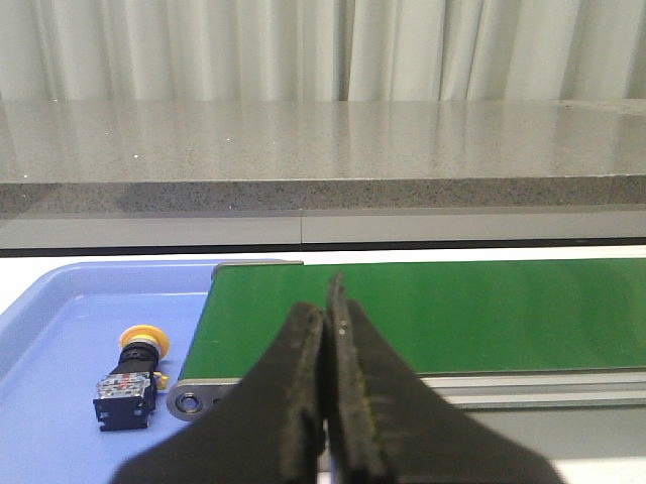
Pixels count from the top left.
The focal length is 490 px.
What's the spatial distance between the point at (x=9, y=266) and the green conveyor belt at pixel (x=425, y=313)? In the real scene, the point at (x=9, y=266) and the green conveyor belt at pixel (x=425, y=313) are separated by 49.5 cm, point to point.
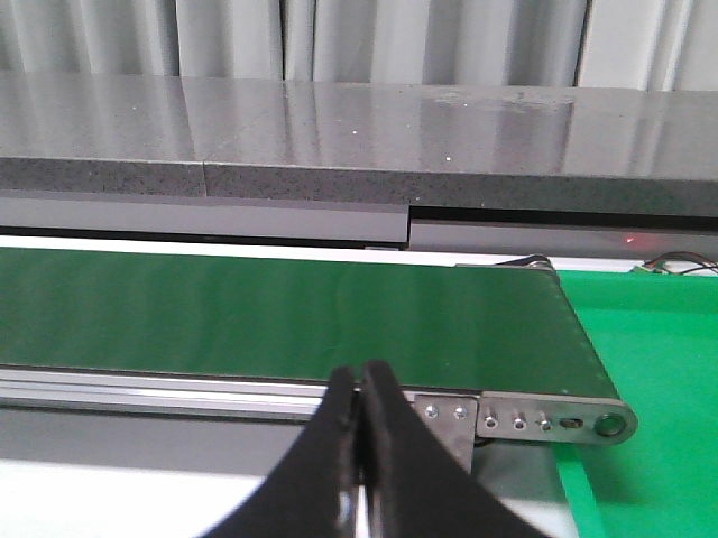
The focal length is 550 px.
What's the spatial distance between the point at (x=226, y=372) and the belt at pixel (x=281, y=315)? In the real scene, the point at (x=226, y=372) and the belt at pixel (x=281, y=315) are separated by 6.3 cm, point to point.
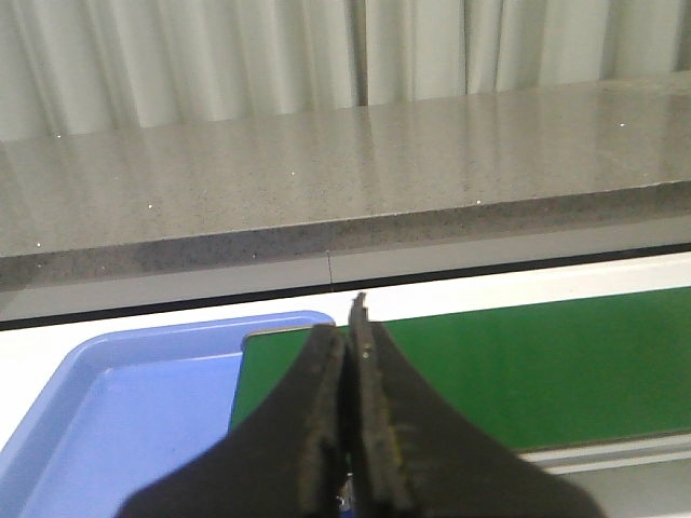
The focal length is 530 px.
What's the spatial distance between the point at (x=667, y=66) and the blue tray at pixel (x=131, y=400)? In the real scene, the point at (x=667, y=66) and the blue tray at pixel (x=131, y=400) are separated by 127.7 cm, point to point.
